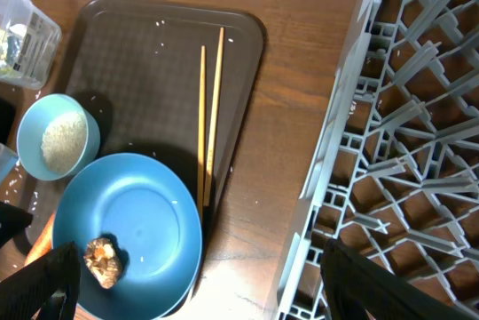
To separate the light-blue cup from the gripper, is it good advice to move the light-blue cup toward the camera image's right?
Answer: no
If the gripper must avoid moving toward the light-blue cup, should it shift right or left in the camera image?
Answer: right
